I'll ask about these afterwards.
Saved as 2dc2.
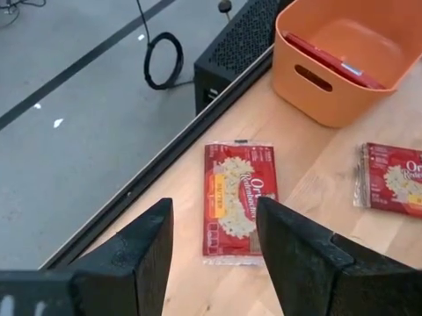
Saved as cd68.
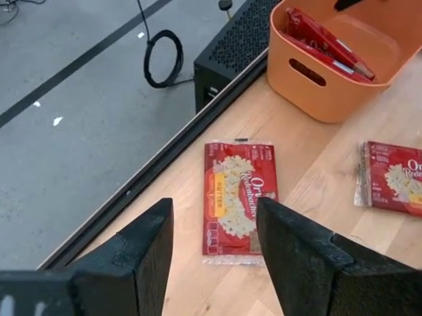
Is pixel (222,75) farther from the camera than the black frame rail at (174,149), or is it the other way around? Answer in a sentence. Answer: Of pixel (222,75) and the black frame rail at (174,149), the more distant from the viewpoint is pixel (222,75).
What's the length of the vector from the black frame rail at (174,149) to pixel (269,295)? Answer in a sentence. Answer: Taking depth into account, the black frame rail at (174,149) and pixel (269,295) are 23.1 centimetres apart.
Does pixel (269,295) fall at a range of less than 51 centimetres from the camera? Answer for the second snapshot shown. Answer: Yes.
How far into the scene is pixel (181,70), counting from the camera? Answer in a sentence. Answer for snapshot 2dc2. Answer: The camera sees pixel (181,70) at a depth of 157.8 centimetres.
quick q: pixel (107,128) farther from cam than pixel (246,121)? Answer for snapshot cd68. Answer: Yes.
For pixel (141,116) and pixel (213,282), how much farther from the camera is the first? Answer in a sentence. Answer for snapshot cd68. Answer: From the camera, pixel (141,116) is more distant than pixel (213,282) by 108.1 centimetres.
